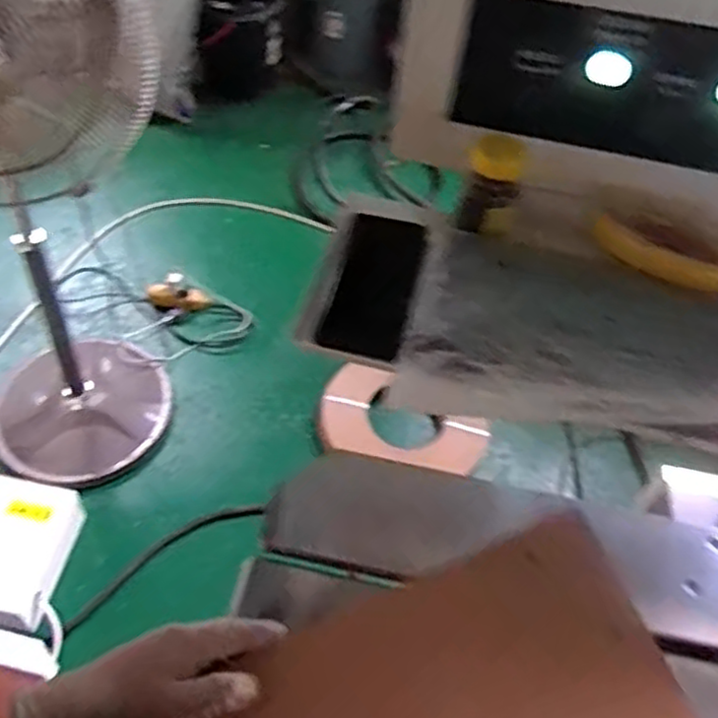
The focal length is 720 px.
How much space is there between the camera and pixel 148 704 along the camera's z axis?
0.473 m

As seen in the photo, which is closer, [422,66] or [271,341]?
[422,66]

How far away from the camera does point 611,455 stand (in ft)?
5.904

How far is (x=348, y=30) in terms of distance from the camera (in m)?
2.583

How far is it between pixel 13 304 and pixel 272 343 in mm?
647

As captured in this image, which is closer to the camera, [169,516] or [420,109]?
[420,109]

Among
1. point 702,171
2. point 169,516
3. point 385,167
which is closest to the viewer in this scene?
point 702,171

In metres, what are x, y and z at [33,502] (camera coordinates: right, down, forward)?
(-0.646, 0.284, 1.439)

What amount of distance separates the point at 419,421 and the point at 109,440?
71.0cm

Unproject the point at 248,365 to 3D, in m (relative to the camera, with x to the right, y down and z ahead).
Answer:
(-0.278, 0.015, 1.811)

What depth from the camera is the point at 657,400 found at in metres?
0.561

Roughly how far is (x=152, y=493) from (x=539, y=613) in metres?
1.143

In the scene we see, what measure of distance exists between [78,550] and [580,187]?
1.257m

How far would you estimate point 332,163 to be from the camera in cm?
237.0

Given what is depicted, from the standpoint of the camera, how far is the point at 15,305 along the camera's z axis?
175.0 cm

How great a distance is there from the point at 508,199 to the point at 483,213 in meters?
0.027

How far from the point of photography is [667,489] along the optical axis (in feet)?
3.595

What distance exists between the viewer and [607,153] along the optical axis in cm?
67.7

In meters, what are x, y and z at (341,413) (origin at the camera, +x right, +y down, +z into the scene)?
(-0.043, 0.128, 1.747)

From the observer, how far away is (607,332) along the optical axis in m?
0.633

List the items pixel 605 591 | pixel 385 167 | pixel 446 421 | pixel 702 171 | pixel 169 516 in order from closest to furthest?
pixel 605 591 < pixel 702 171 < pixel 169 516 < pixel 446 421 < pixel 385 167

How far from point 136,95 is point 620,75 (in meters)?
0.680

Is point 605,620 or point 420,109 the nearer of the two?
point 605,620
